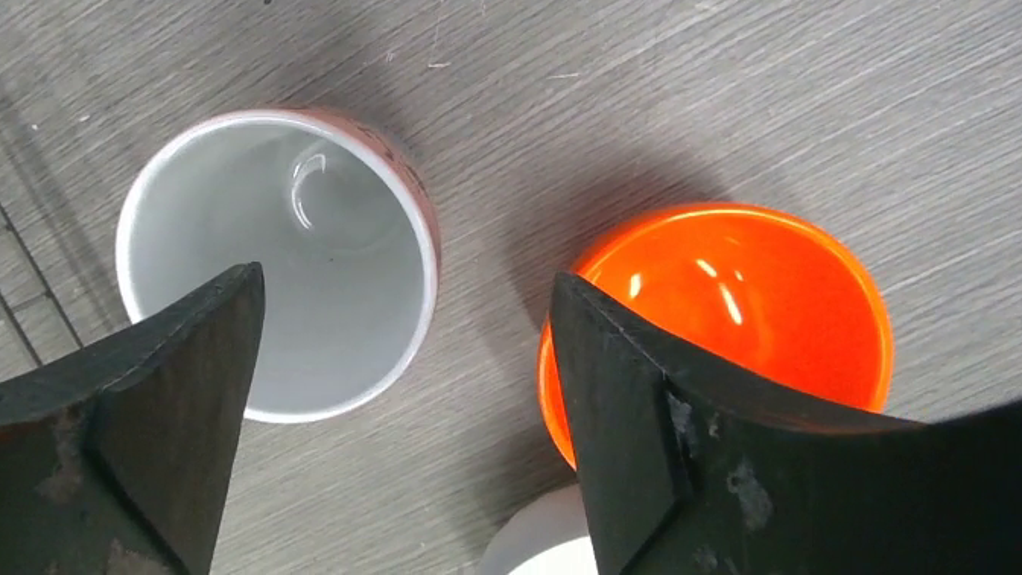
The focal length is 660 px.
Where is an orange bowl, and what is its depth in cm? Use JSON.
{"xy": [736, 277], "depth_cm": 24.1}
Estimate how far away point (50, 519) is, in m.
0.065
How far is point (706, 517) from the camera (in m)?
0.071
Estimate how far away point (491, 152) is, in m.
0.257
